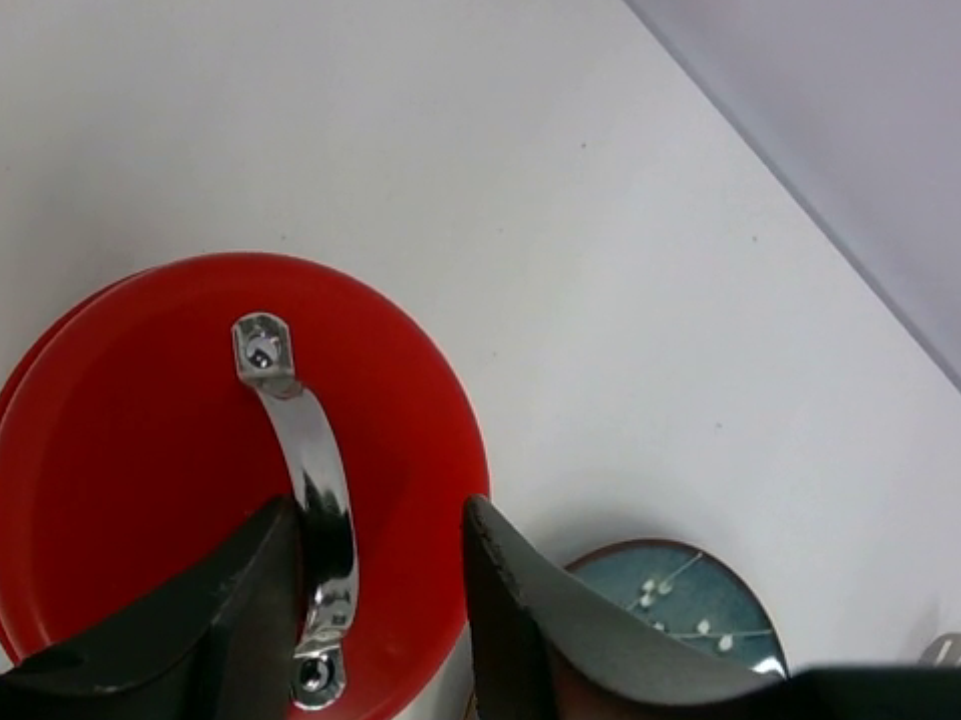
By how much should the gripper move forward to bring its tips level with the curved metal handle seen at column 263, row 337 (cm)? approx. 3 cm
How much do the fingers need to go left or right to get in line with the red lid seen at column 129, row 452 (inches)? 2 in to the left
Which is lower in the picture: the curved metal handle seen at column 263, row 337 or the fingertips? the fingertips
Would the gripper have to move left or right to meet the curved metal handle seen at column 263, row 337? left
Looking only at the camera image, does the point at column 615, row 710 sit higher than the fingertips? no
